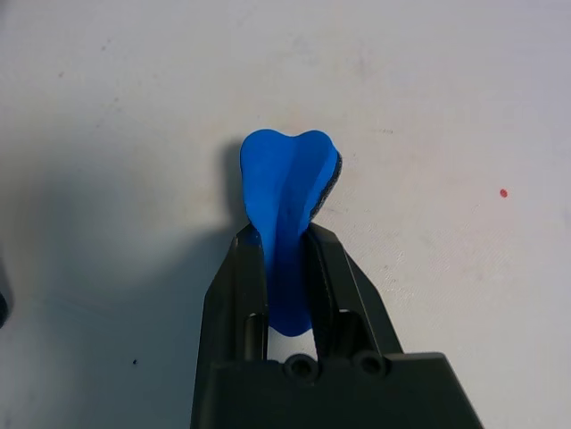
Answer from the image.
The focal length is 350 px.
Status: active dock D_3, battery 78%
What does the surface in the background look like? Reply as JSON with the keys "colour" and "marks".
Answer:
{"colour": "whitish grey", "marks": "a few small specks and smudges"}
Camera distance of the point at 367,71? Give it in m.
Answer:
I'd say 0.170 metres.
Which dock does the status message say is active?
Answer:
The active dock is D_3.
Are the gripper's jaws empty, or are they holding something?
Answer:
The jaws are closed around an object and holding it.
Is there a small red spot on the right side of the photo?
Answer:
Yes, there is a small red spot on the pale surface at the right.
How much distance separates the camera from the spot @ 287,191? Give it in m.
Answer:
About 0.129 metres.
